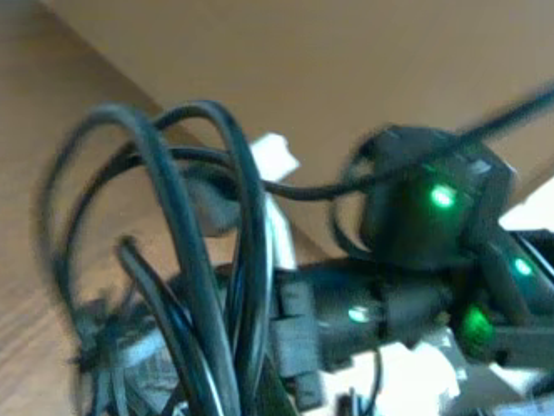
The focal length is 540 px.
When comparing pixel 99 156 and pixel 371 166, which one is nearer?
pixel 371 166

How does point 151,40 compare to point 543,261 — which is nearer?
point 543,261

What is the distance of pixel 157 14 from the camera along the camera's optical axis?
88.6 centimetres

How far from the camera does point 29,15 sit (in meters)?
0.84

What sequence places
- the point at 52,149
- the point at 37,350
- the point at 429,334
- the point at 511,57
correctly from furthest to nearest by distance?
the point at 511,57 > the point at 52,149 > the point at 37,350 > the point at 429,334

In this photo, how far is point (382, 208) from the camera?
0.29 meters

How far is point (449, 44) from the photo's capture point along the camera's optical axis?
805 millimetres

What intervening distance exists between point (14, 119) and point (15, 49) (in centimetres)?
18.1

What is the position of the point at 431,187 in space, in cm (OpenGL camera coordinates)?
(7.5, 1.0, -27.2)

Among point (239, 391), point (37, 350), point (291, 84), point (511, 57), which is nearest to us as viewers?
point (239, 391)

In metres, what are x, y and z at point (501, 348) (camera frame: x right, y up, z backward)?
(0.122, -0.076, -0.306)

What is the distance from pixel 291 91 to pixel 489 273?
24.74 inches

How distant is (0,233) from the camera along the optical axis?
1.531 ft

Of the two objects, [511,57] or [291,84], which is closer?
[511,57]

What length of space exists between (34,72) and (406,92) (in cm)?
54.6

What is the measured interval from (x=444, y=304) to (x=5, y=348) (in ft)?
1.01

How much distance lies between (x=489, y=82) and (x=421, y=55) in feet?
0.35

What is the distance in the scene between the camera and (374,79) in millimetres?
847

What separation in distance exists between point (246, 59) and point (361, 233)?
638 mm

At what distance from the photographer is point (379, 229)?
0.960 feet

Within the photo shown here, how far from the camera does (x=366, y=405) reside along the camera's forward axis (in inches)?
26.26

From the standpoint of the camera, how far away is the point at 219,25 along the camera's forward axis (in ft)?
2.85

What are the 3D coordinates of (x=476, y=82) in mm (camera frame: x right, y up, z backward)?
(295, 187, -817)
